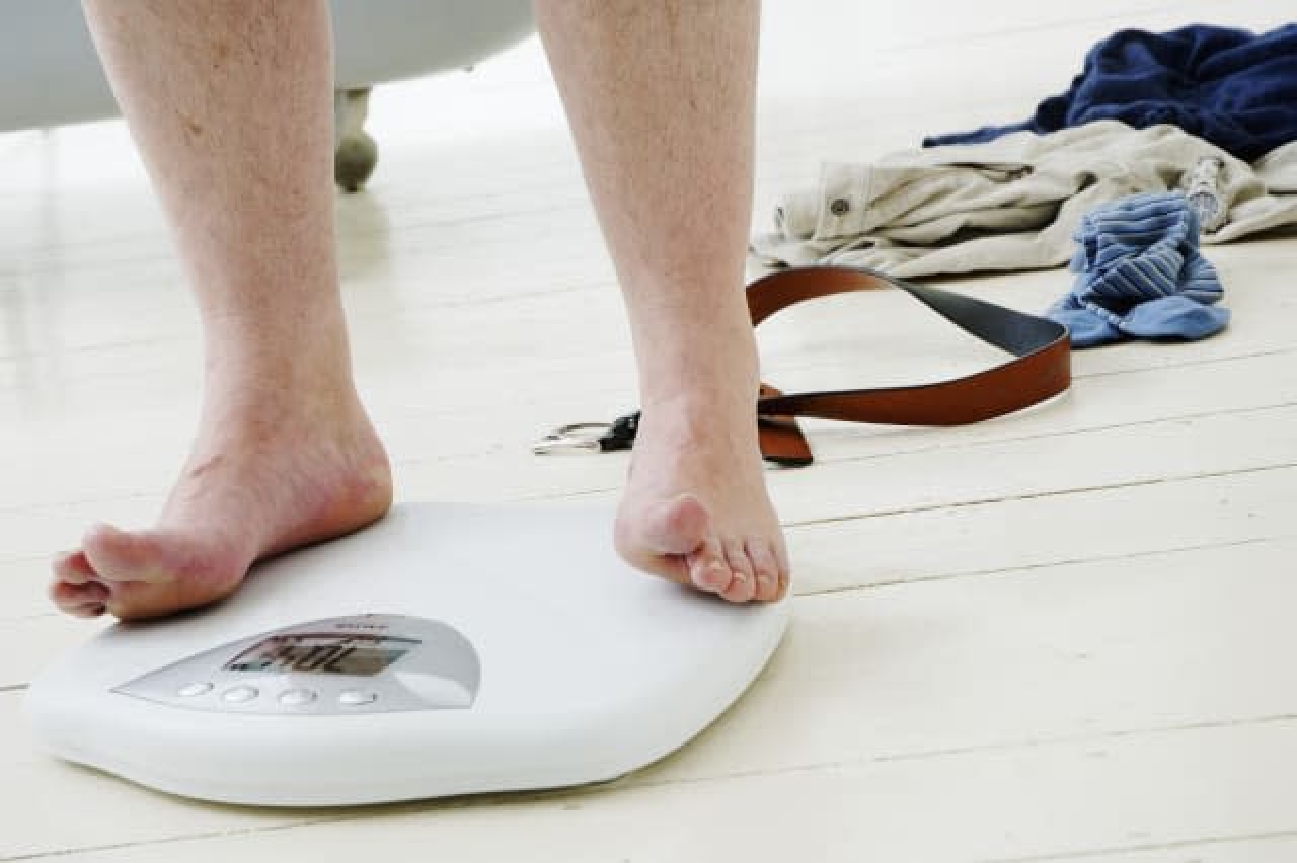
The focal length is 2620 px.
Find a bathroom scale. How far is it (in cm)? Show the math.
Position in the image: (410, 669)
Edges: (27, 712), (781, 626)
Apparent size = sqrt((781 - 27)^2 + (712 - 626)^2) = 759 px
Real size ≈ 32.0 cm
Depth = focal length * real size / apparent size = 2620 * 32.0 / 759 = 110.5 cm
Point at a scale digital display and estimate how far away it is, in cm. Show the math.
Position in the image: (323, 655)
Edges: (225, 665), (418, 645)
Apparent size = sqrt((418 - 225)^2 + (665 - 645)^2) = 194 px
Real size ≈ 8.3 cm
Depth = focal length * real size / apparent size = 2620 * 8.3 / 194 = 112.1 cm
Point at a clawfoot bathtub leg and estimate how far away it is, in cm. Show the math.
Position in the image: (353, 140)
Edges: (351, 90), (353, 191)
Apparent size = sqrt((353 - 351)^2 + (191 - 90)^2) = 101 px
Real size ≈ 10.2 cm
Depth = focal length * real size / apparent size = 2620 * 10.2 / 101 = 264.6 cm
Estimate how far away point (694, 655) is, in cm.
110.0
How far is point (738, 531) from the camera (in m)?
1.166
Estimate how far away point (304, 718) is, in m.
1.074
